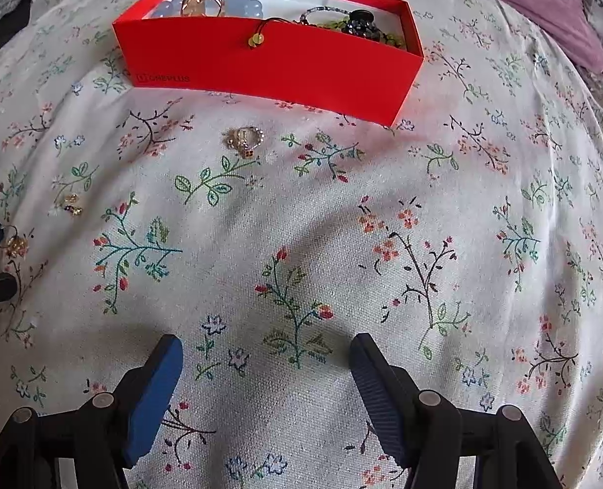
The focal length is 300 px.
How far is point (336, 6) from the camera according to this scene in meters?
0.17

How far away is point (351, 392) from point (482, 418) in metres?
0.06

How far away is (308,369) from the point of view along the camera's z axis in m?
0.12

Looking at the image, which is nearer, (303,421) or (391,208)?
(303,421)

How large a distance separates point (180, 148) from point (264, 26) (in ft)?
0.26

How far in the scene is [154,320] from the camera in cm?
11.8

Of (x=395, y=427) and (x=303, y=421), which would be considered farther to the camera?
(x=303, y=421)

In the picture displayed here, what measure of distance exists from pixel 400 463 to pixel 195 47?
0.21 meters

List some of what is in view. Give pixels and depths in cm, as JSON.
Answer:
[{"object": "bed", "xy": [376, 224], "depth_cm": 14.2}]

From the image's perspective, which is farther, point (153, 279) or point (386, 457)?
point (153, 279)

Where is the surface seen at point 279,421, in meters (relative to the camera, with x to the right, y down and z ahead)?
(-0.007, 0.069, 0.104)

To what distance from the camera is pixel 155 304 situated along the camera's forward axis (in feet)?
0.40

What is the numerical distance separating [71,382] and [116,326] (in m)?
0.04

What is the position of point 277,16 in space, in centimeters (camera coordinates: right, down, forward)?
(-1.1, -15.3, 16.0)

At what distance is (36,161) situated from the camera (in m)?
0.14

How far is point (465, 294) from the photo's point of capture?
0.448 feet

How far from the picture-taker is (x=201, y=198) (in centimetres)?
14.1

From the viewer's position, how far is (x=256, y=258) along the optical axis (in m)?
0.14
